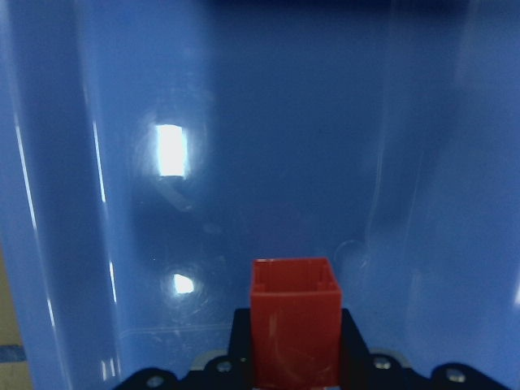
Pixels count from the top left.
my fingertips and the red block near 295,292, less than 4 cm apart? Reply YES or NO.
YES
